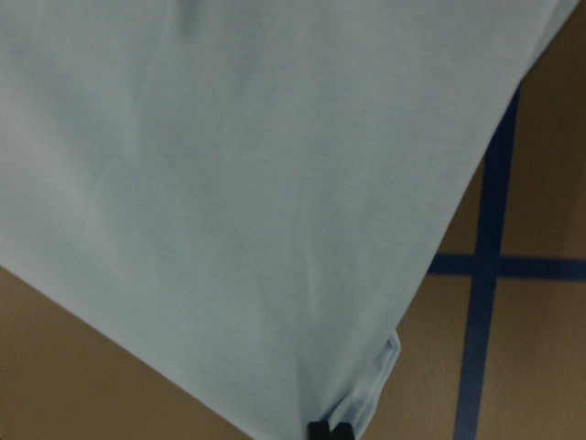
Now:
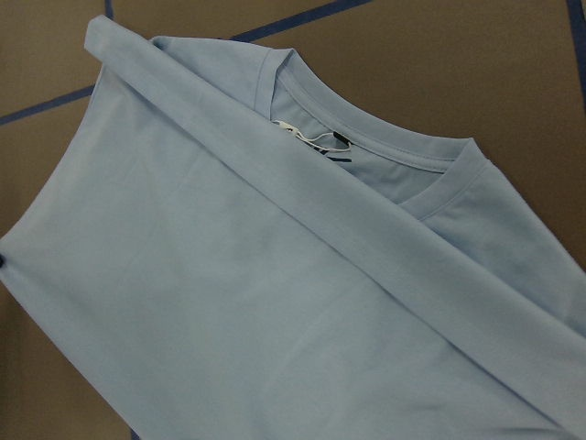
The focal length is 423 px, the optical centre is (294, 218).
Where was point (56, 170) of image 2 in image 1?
out of view
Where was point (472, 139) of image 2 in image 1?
out of view
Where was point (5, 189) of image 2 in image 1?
out of view
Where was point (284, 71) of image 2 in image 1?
out of view
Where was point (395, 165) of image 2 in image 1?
out of view
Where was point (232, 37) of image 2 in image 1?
out of view
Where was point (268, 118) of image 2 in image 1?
out of view
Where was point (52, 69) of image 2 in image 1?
out of view
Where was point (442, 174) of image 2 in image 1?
out of view
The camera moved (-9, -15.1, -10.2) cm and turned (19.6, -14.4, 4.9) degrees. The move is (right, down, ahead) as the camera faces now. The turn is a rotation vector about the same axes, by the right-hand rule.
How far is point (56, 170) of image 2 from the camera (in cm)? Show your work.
Same point in image 1: out of view, so can't triangulate
Depth by eye ≈ 44.0 cm
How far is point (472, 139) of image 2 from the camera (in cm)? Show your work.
Same point in image 1: out of view, so can't triangulate
Depth by eye ≈ 29.3 cm
